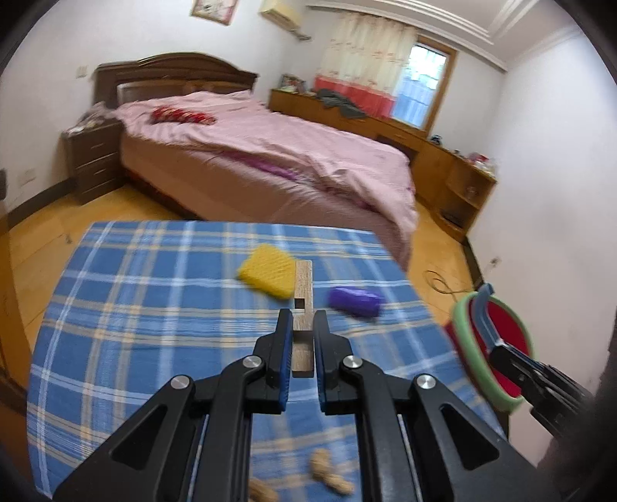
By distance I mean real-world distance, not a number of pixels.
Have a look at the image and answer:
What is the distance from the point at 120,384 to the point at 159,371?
46 mm

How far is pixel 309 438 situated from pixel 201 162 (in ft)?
3.63

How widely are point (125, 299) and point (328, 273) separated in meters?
0.28

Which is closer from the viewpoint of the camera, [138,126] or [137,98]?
[138,126]

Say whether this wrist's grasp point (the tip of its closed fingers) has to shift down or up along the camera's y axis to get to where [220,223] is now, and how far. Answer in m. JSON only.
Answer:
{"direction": "up", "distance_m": 0.088}

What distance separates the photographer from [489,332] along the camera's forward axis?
0.468 feet

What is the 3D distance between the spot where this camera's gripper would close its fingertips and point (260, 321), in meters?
0.14

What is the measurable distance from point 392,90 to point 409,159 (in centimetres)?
105.6

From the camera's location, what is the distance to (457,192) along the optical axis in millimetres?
2175

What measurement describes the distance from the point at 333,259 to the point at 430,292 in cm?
124.5

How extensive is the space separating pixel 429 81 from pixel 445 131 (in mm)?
820

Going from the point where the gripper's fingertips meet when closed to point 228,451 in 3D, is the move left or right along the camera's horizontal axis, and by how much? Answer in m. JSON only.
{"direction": "left", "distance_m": 0.018}

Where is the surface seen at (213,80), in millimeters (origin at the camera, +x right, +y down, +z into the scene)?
(-975, -1838, 1868)

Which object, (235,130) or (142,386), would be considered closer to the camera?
(142,386)

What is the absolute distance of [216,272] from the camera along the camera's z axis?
0.30 m

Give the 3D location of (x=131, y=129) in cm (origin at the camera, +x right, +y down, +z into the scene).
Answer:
(-112.7, -81.0, 106.5)

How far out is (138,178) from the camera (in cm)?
125.1

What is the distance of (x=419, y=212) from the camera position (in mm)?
2497

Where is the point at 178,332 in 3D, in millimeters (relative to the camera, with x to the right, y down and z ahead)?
(-134, 81, 216)

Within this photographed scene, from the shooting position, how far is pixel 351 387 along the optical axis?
2.80 inches

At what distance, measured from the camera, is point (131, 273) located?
0.25 m

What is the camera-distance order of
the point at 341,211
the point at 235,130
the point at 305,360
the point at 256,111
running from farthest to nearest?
the point at 256,111 → the point at 235,130 → the point at 341,211 → the point at 305,360

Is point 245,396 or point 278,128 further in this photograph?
point 278,128

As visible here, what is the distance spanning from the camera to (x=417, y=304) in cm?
35.1

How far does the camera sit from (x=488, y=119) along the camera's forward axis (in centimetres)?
213.1

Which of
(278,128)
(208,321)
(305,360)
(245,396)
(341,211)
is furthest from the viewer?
(278,128)

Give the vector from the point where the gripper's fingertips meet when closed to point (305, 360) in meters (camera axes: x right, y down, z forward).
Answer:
(0.001, 0.016, -0.023)
